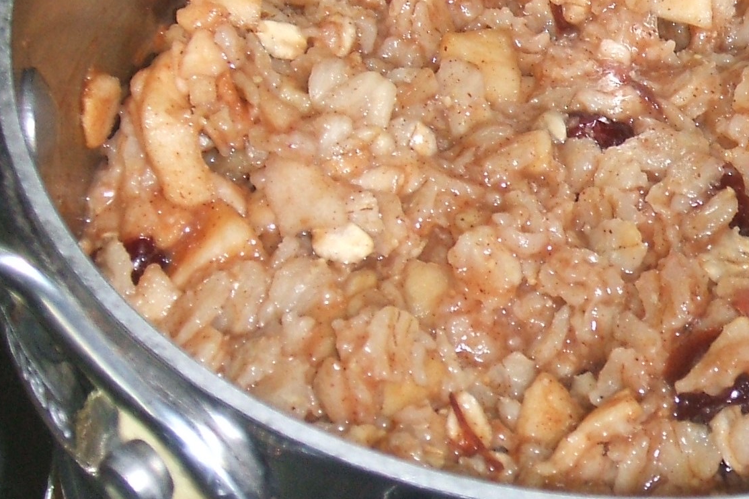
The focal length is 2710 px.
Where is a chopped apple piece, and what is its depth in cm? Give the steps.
Position in the image: (172, 134)
Edge pixels: (154, 62), (191, 204)
Span in the image = √((191 − 154)² + (204 − 62)²) = 147 px
Physical span ≈ 2.1 cm
Depth = focal length × physical span / span in the image = 2710 × 2.1 / 147 = 38.7 cm
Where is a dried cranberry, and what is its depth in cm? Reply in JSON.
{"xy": [720, 401], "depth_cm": 36.7}
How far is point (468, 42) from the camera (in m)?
0.41
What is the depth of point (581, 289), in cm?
38.4
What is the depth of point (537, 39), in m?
0.42
